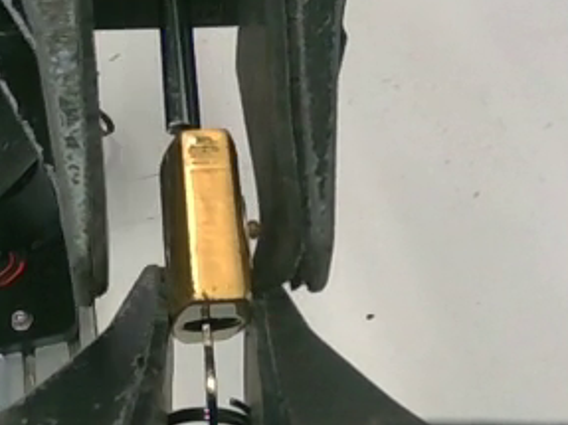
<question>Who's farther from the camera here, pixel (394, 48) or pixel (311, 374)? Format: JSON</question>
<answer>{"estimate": "pixel (394, 48)"}</answer>
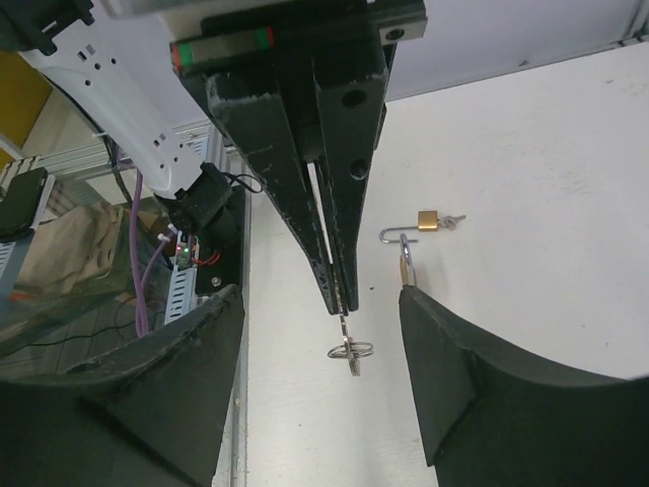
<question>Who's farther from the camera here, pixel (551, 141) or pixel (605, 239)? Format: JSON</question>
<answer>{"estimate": "pixel (551, 141)"}</answer>
